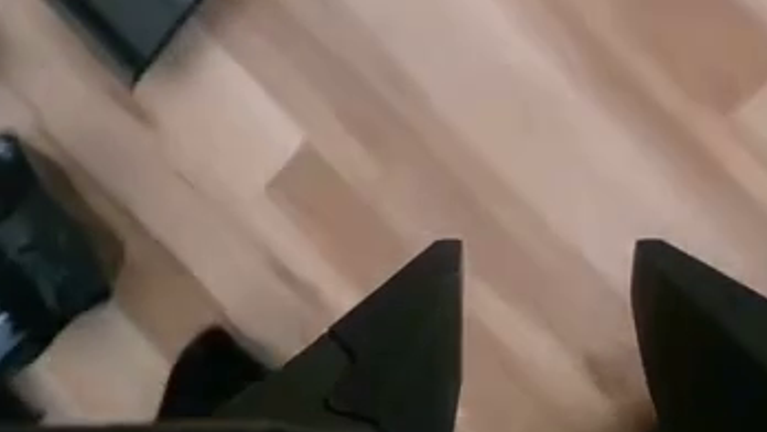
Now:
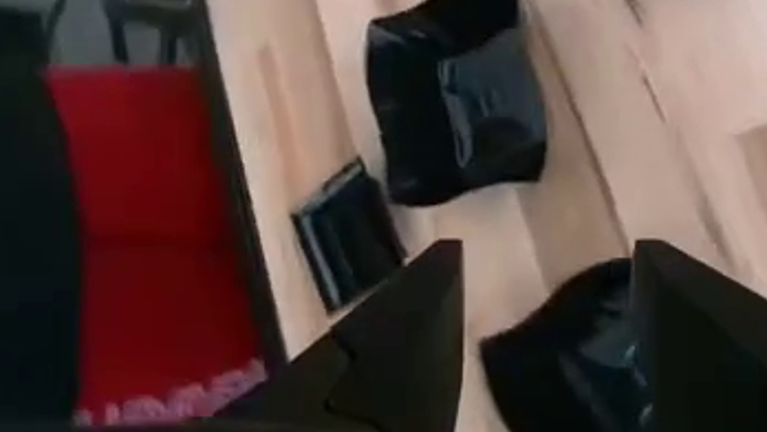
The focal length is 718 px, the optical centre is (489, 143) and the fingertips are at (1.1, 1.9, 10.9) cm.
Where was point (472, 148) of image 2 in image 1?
[50, 293]
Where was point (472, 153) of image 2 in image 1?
[51, 297]
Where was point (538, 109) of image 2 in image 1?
[101, 235]
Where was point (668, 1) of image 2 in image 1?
[164, 99]
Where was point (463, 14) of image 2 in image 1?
out of view
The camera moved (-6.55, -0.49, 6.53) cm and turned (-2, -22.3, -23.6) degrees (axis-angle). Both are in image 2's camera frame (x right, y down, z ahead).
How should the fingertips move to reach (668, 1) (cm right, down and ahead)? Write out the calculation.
In image 1: (164, 99)
Lens distortion: small
Without the rotation = (164, 99) rotated by (2, 22.3, 23.6) degrees = (500, 16)
Parallax in x = 500 - 668 = -168 px
Pixels from centre = 500 - 489 = 11 px
Depth = (focal length · move right - pixels from centre · move ahead) / parallax = (718 · (-6.55) - 11 · 6.53) / (-168) = (-4702.9 - 71.83) / (-168) = -4774.73 / (-168) = 28.4 cm
Right of the camera = (x - centre x) · depth / focal length = (668 - 489) · 28.4 / 718 = 7.1 cm
Down from the camera = (y - centre y) · depth / focal length = (1 - 143) · 28.4 / 718 = -5.6 cm
From the fingertips = (right, down, depth) - fingertips = (7.1, -5.6, 28.4) - (1.1, 1.9, 10.9) = (6.0, -7.5, 17.5) cm
Between the fingers? no
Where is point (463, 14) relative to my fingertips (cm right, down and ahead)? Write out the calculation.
In image 1: out of view, so can't triangulate
Depth ≈ 30.4 cm
Right of the camera = (x - centre x) · depth / focal length = (463 - 489) · 30.4 / 718 = -1.1 cm
Down from the camera = (y - centre y) · depth / focal length = (14 - 143) · 30.4 / 718 = -5.5 cm
From the fingertips = (right, down, depth) - fingertips = (-1.1, -5.5, 30.4) - (1.1, 1.9, 10.9) = (-2.2, -7.4, 19.5) cm
Between the fingers? no
